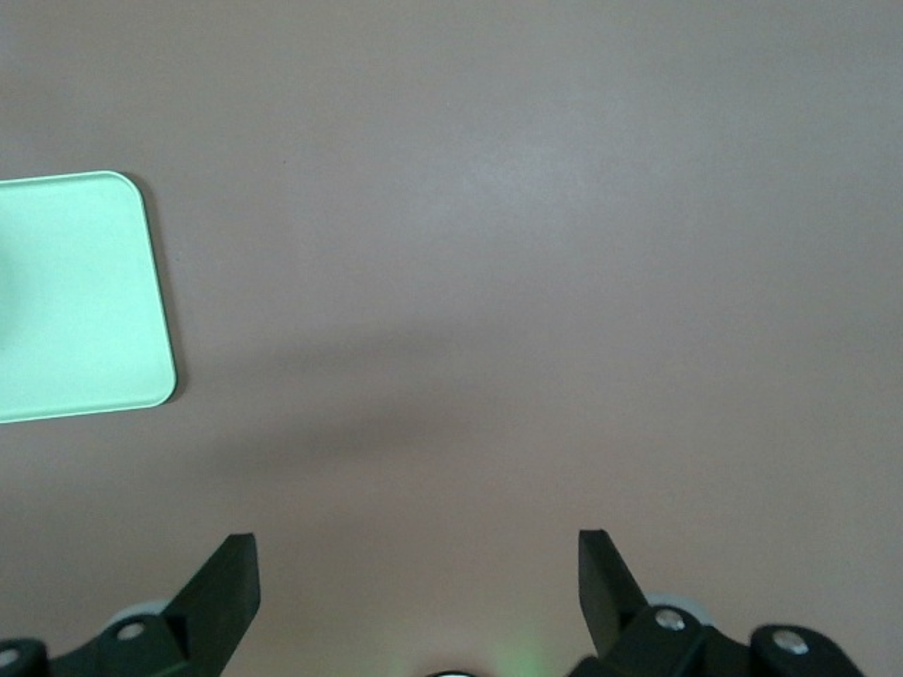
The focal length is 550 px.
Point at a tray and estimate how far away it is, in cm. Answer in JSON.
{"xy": [86, 349], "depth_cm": 62.4}
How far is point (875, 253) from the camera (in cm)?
62.4
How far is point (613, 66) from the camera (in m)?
0.582
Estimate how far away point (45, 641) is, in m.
0.692
